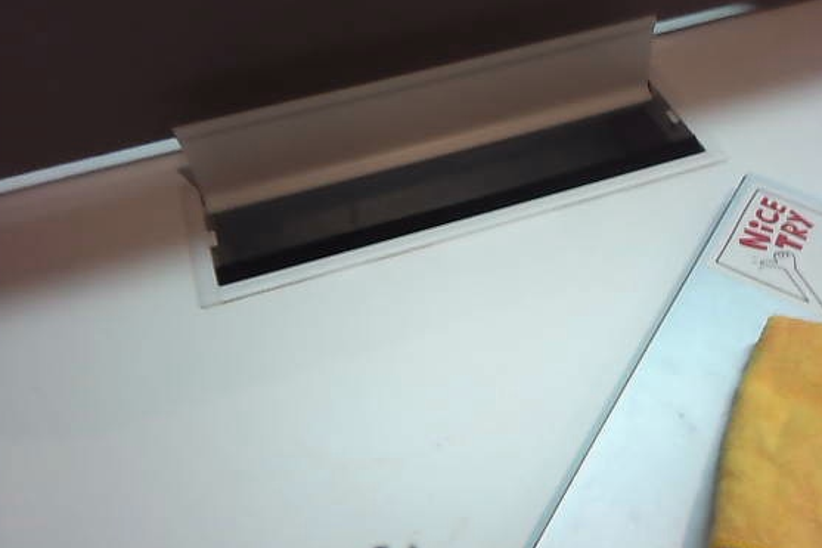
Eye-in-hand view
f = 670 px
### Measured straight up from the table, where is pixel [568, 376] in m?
0.000 m

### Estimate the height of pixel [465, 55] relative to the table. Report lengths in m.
0.041 m

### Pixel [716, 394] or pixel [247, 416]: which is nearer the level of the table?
Pixel [247, 416]

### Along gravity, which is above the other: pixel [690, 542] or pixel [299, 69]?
Pixel [299, 69]

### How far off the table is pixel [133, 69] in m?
0.088 m

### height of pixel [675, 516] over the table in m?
0.020 m

